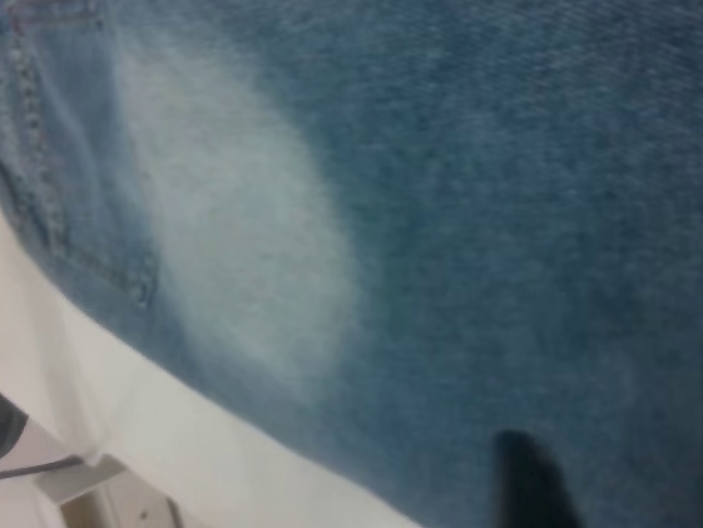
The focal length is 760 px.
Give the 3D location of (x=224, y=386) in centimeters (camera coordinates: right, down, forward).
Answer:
(-4.4, 4.2, 26.3)

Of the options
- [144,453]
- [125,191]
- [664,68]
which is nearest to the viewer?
[664,68]

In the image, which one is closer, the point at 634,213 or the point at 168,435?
the point at 634,213

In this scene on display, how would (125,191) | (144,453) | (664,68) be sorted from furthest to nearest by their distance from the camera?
(144,453) > (125,191) > (664,68)

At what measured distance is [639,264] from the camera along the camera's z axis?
12.6cm

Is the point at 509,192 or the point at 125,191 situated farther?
the point at 125,191

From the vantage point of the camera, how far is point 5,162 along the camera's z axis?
40.2 cm

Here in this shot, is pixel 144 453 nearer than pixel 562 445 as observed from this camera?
No

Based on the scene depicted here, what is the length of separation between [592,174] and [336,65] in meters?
0.063

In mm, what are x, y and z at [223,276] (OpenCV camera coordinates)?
(-39, 4, 234)

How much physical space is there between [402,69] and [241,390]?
0.135m

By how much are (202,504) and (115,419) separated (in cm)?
10.0

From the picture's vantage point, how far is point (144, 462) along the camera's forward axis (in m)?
0.394

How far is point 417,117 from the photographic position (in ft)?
0.516

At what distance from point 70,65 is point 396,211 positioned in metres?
0.191

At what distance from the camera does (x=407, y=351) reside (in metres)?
0.182

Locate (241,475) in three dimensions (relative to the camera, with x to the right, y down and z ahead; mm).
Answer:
(-43, 82, 296)

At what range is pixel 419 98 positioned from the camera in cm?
15.6

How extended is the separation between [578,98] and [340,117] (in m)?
0.059

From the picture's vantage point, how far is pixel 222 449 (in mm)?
304

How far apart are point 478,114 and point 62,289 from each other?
0.290 meters

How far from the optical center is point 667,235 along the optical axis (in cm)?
12.2

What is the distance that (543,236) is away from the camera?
0.142 meters
